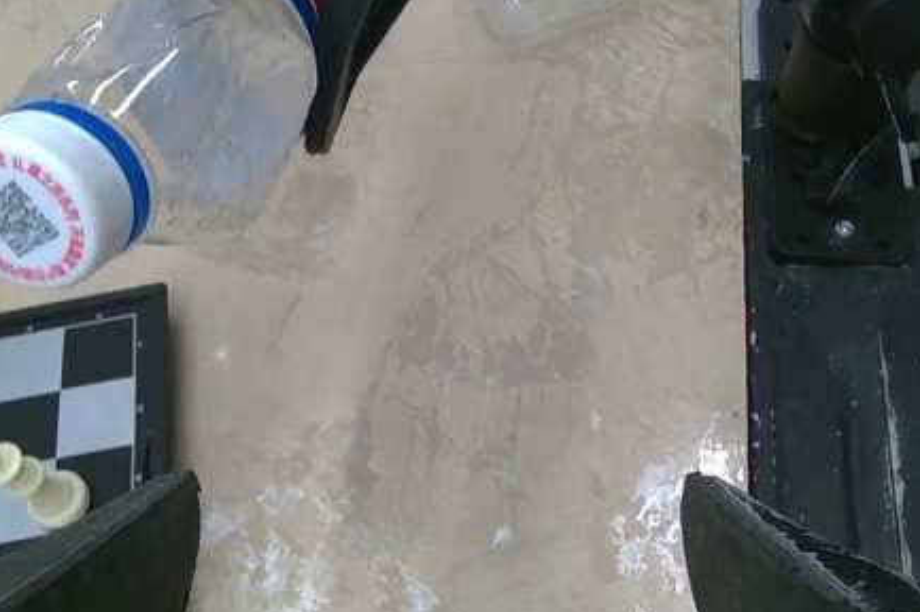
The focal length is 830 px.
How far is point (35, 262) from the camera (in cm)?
14.4
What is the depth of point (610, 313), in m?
0.421
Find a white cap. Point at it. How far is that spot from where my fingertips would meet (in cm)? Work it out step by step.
Where the fingertips would meet: pixel (437, 496), depth ≈ 14.8 cm
White cap: pixel (47, 194), depth ≈ 13.6 cm
Ahead = object depth - fingertip depth = 13.6 - 14.8 = -1.2 cm
Right of the fingertips ≈ -6.4 cm
Down from the fingertips ≈ -5.2 cm
Total distance = sqrt(ahead^2 + right^2 + down^2) = sqrt((-1.2)^2 + (-6.4)^2 + (-5.2)^2) = 8.3 cm
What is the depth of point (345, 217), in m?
0.457
